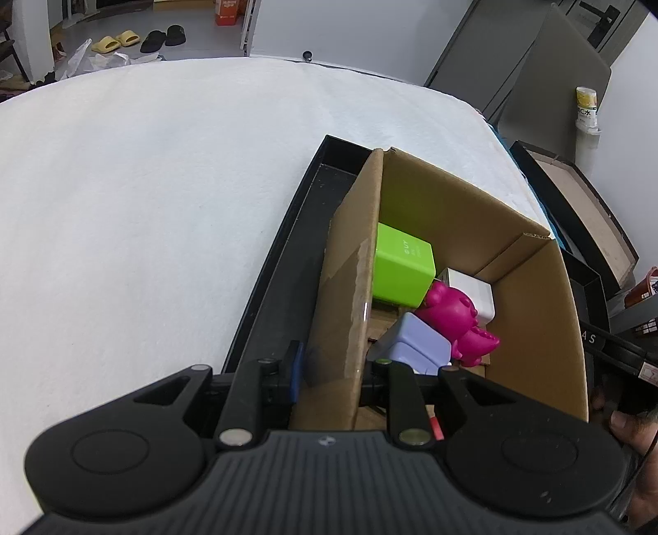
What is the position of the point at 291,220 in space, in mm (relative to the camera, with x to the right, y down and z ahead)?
(-26, -41, 230)

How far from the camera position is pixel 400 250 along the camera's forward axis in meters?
0.186

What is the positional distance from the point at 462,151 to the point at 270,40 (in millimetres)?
1199

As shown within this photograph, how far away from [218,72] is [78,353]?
14.99 inches

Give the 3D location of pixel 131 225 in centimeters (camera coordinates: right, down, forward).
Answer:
(-15.4, -3.9, 20.5)

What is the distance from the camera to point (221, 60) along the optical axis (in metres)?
0.352

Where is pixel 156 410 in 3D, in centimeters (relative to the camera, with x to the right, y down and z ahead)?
(-4.2, 3.4, 6.2)

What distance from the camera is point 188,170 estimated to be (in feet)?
0.806

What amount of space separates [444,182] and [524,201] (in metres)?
0.306

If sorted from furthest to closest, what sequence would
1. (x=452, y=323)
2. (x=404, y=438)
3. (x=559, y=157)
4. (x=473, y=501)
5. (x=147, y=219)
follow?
(x=559, y=157) > (x=147, y=219) > (x=452, y=323) > (x=404, y=438) > (x=473, y=501)

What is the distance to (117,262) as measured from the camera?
0.619 feet

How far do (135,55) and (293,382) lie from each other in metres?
1.773

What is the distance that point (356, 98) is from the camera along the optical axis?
1.251 feet

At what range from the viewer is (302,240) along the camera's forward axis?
24.1 cm

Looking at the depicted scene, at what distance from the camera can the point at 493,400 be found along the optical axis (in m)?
0.073

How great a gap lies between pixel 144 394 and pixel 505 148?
0.592 m

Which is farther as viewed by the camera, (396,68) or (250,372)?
(396,68)

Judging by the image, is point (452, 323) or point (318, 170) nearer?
point (452, 323)

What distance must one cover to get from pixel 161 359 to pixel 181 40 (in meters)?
1.790

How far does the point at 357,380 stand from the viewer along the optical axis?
9.4 cm

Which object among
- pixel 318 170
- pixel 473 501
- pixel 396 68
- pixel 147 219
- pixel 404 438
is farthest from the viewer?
pixel 396 68

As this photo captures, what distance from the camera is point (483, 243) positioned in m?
0.203

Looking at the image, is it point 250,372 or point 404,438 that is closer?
point 404,438
